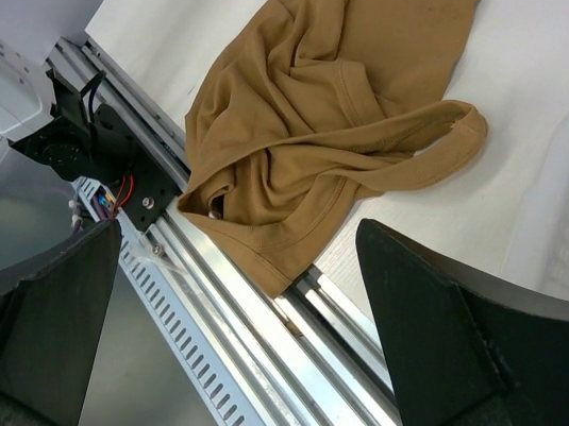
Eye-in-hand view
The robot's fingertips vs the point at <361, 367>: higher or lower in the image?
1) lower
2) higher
2)
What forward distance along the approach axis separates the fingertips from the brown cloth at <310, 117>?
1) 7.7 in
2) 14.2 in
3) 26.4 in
1)
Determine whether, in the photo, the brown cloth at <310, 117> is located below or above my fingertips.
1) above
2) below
1)
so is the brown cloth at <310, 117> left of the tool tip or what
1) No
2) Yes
1)
